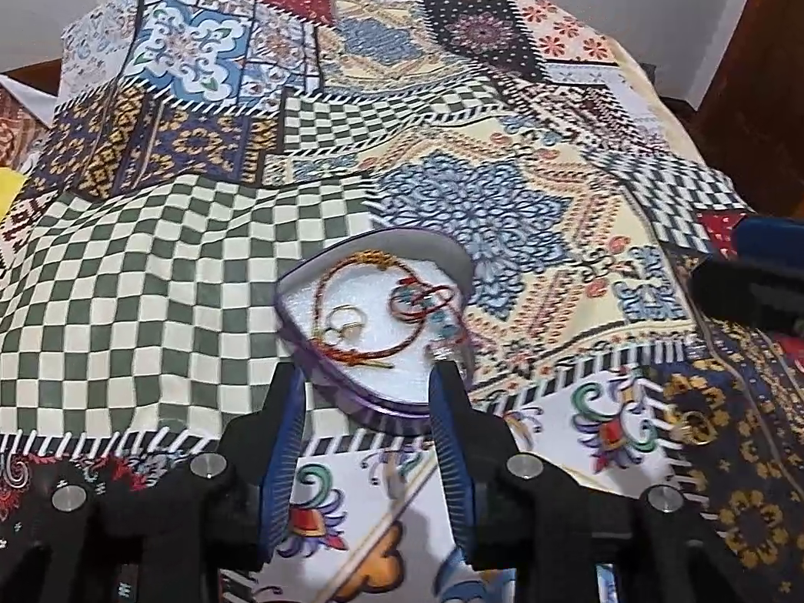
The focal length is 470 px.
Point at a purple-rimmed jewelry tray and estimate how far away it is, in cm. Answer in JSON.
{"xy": [368, 405], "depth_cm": 19.1}
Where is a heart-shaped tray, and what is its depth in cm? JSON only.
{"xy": [326, 378], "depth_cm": 20.0}
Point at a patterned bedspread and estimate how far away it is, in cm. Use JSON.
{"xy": [153, 301], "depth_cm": 22.2}
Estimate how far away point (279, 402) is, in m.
0.101
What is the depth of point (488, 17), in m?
0.629
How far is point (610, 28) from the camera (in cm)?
148.4
